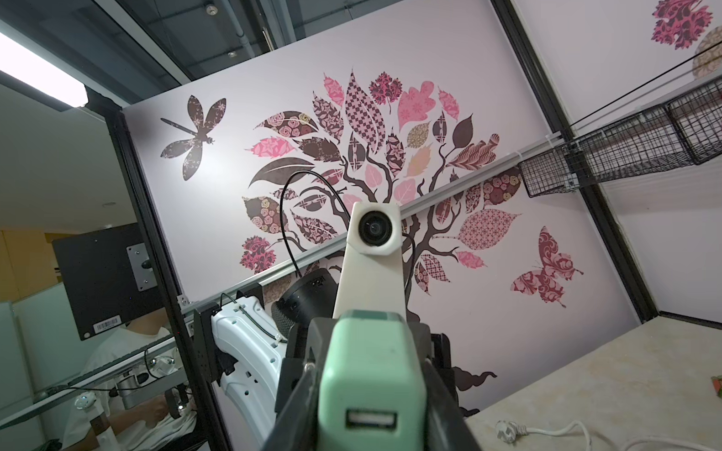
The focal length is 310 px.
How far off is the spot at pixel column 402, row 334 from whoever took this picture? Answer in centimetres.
9.4 centimetres

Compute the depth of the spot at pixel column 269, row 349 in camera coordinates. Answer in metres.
0.372 metres

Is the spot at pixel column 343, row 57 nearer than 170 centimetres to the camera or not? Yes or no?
yes

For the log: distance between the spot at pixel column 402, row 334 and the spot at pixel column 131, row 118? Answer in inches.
36.4 inches

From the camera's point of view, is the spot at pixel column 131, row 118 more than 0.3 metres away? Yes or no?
yes

